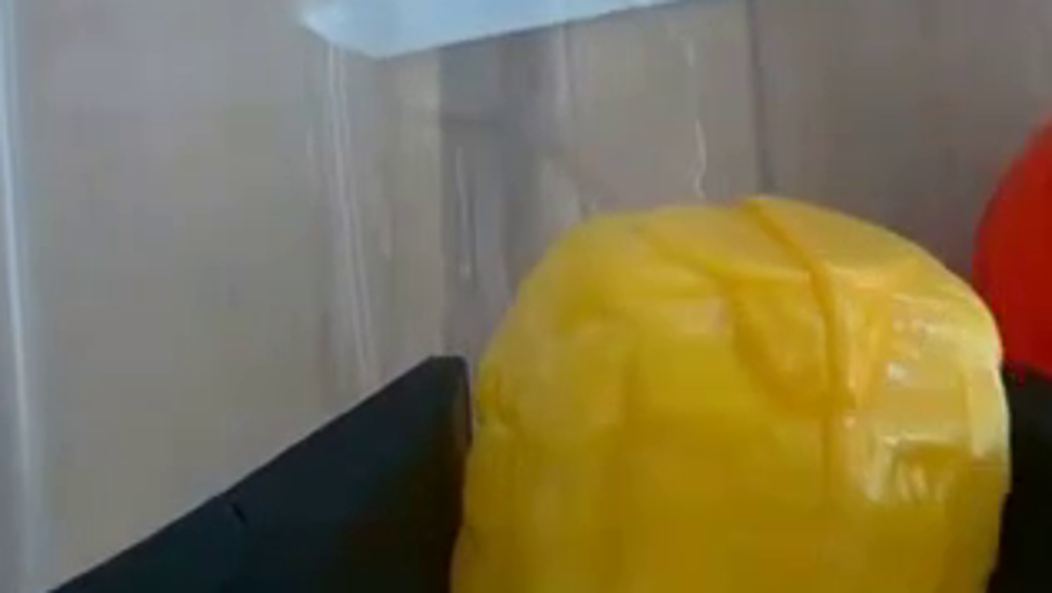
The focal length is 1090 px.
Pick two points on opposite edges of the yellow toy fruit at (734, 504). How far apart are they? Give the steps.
Physical size ≈ 4.3 cm
Edge pixels: (464, 504), (1000, 504)
Size in pixels = 1000 - 464 = 536 px
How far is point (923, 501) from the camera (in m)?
0.080
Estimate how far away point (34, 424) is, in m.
0.137
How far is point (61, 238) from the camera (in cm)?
14.1
